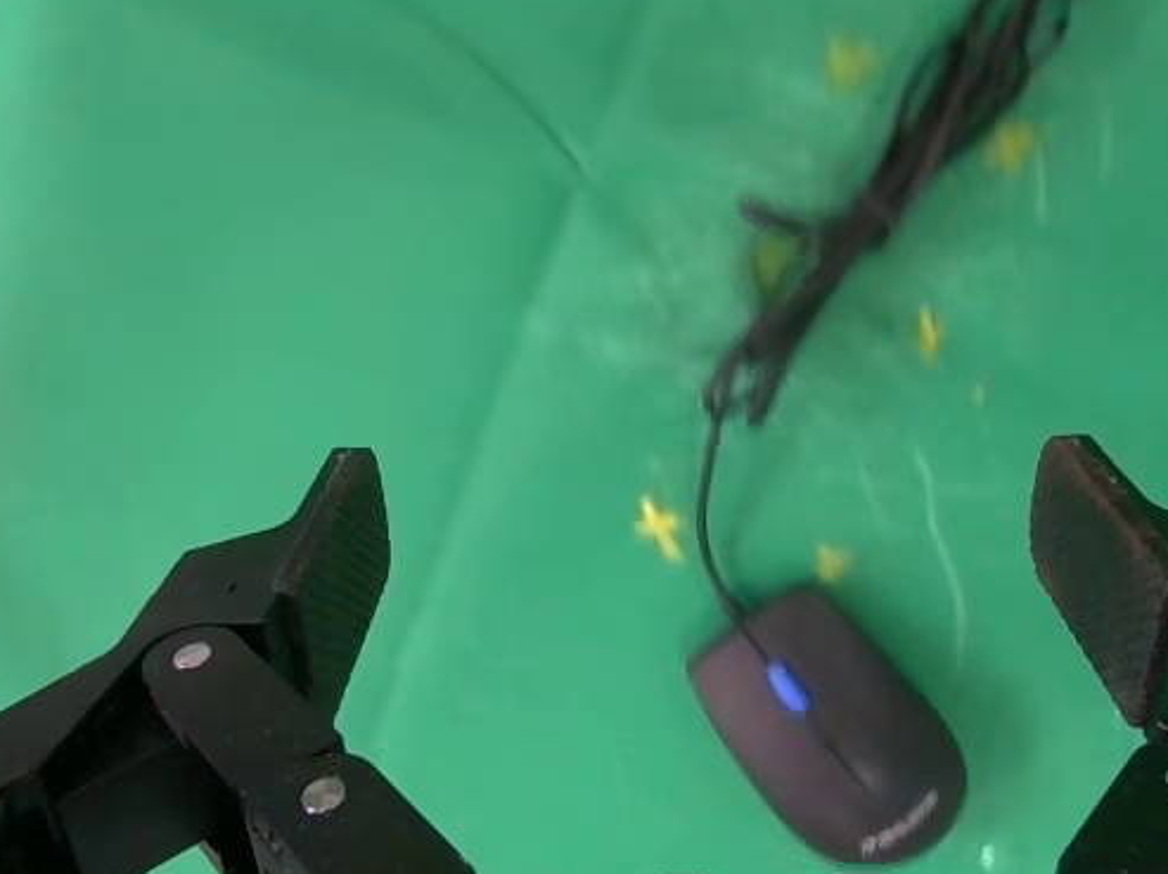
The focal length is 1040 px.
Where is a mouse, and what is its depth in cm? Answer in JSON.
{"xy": [825, 721], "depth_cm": 31.5}
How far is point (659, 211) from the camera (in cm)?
27.6
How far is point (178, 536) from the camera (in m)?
0.286
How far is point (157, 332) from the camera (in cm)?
26.8
